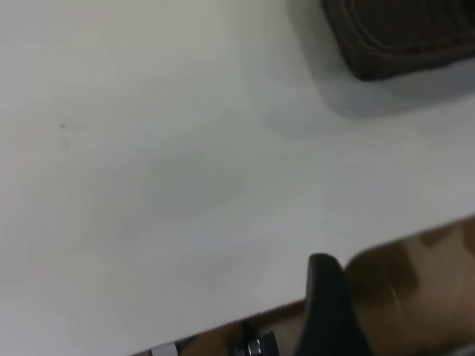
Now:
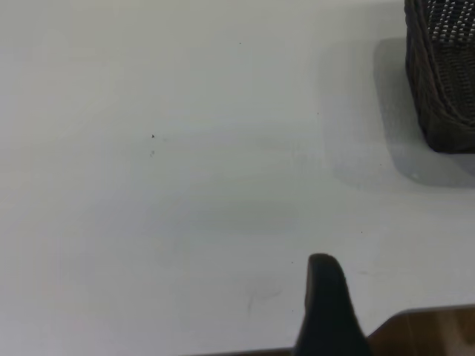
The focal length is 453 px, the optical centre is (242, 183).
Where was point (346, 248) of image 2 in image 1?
[294, 199]
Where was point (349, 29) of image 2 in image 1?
out of view
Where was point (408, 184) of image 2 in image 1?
[342, 120]
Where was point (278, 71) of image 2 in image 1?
[187, 25]
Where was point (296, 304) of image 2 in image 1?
[255, 267]
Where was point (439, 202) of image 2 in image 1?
[374, 132]
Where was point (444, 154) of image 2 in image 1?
[372, 82]
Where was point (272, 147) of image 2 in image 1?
[199, 111]
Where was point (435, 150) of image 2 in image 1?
[362, 80]
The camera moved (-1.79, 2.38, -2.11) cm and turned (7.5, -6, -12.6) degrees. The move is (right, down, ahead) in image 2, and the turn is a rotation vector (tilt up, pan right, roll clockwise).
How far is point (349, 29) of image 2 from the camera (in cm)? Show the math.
Match in image 1: out of view, so can't triangulate
Depth ≈ 57.2 cm
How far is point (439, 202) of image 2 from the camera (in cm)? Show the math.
Match in image 1: (374, 132)
Lens distortion: small
Without the rotation = (374, 132) rotated by (-7.5, 6, 12.6) degrees = (428, 227)
Disparity in y = 227 - 202 = 25 px
Pixels from centre = 227 - 183 = 44 px
Depth = (focal length · move down - pixels from centre · move ahead) / disparity = (453 · 2.38 - 44 · (-2.11)) / 25 = (1078.14 - (-92.84)) / 25 = 1170.98 / 25 = 46.8 cm
